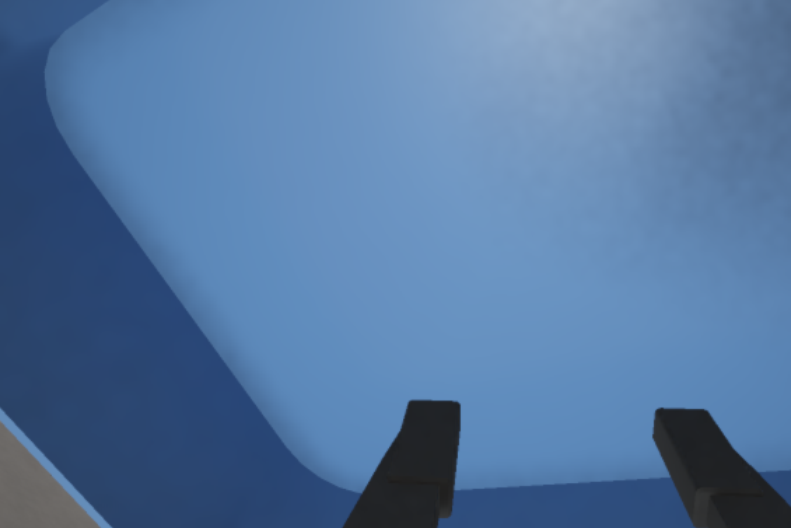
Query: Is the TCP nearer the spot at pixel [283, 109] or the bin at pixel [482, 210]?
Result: the bin
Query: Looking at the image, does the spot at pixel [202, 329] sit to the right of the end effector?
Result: nope
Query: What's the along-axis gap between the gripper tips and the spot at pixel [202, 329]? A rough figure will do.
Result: 17cm
